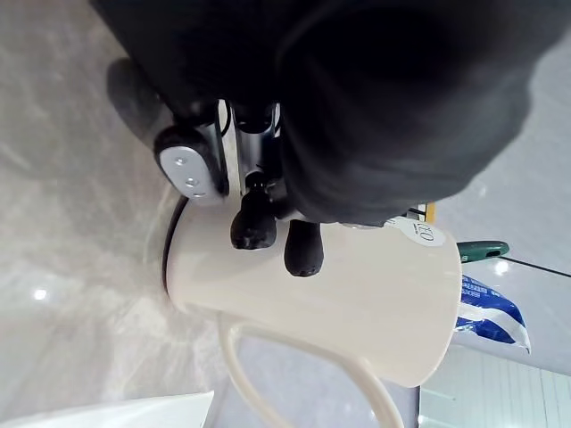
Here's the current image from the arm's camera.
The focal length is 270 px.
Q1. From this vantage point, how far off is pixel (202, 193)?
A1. 0.108m

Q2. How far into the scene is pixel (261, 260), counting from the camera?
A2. 0.131m

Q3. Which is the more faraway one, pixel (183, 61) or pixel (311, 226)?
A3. Pixel (311, 226)

